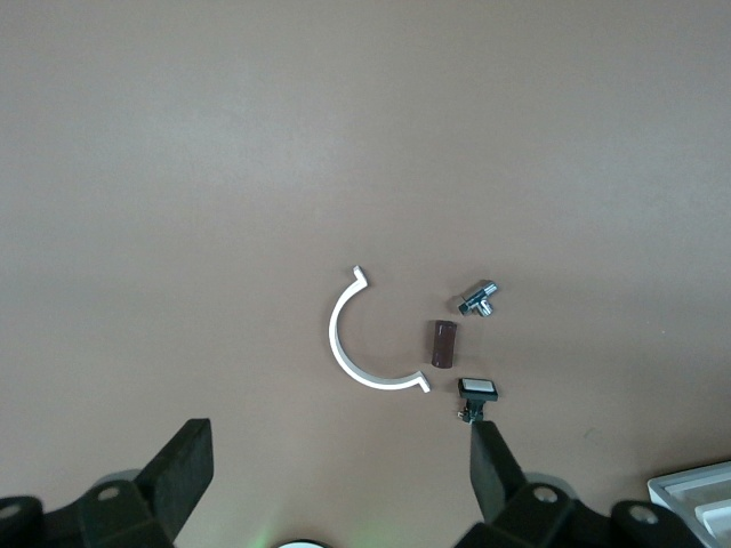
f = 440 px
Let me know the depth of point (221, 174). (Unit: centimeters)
Depth: 60.2 cm.
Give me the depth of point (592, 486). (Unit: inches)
25.7 in from the camera.
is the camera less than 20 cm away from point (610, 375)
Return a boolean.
false
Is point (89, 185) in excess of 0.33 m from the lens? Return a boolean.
true
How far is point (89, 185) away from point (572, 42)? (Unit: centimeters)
I'd say 67.1 cm.
